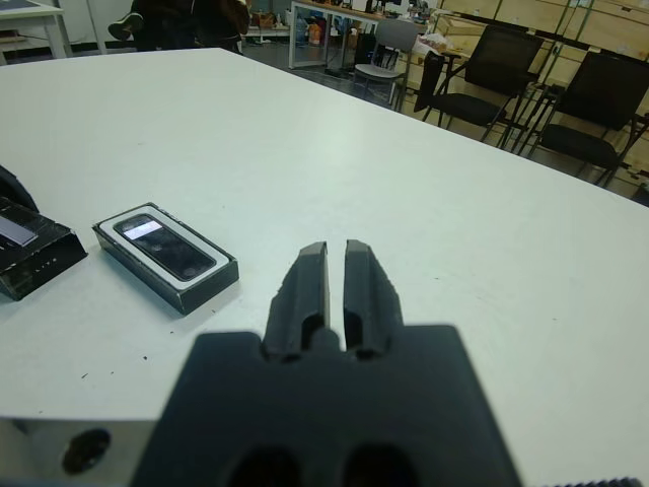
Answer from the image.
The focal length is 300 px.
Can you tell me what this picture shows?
A dark gripper reaches over a white table with a phone box and another dark box on the left, and there are chairs in the room behind it.

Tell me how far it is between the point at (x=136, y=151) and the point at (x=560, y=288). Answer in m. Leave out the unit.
0.493

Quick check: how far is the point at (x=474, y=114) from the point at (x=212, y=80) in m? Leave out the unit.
1.980

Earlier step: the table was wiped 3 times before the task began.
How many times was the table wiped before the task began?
3 times

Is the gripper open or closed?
The gripper is nearly closed, with just a narrow gap between its fingers.

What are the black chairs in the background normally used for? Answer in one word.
Sitting

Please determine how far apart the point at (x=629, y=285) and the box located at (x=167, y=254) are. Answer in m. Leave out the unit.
0.438

